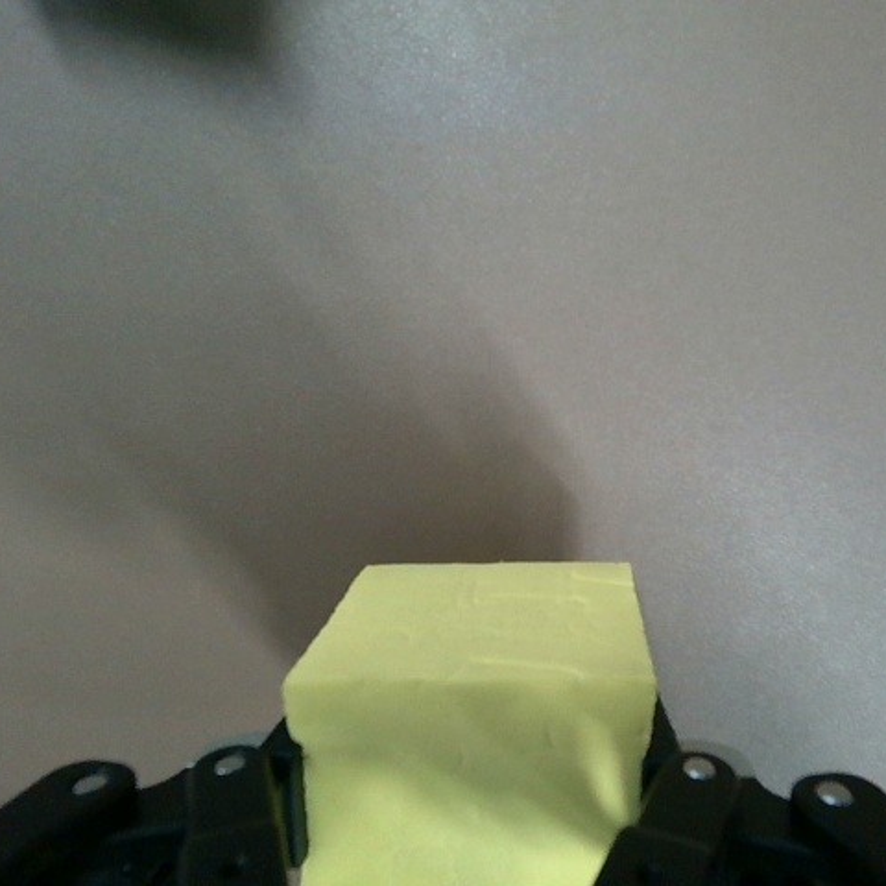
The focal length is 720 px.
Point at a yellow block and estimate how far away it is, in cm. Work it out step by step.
Position in the image: (471, 702)
Edge pixels: (288, 724), (650, 724)
Apparent size = 650 − 288 = 362 px
Real size ≈ 6.1 cm
Distance = focal length × real size / apparent size = 720 × 6.1 / 362 = 12.1 cm
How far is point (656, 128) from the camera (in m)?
0.179
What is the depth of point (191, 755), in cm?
20.7
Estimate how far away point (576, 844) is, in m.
0.123
